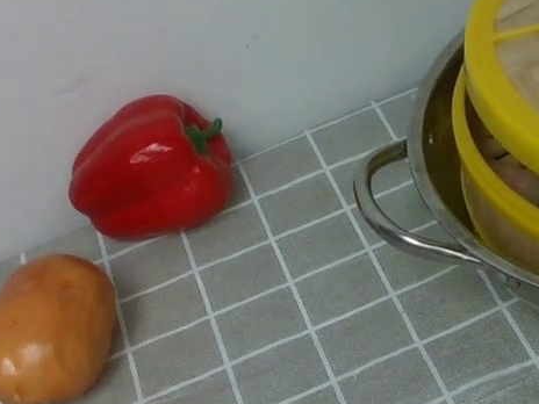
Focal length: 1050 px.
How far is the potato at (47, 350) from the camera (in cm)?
56.8
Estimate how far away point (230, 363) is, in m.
0.548
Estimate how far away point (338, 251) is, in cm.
59.2
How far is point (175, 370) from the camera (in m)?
0.553
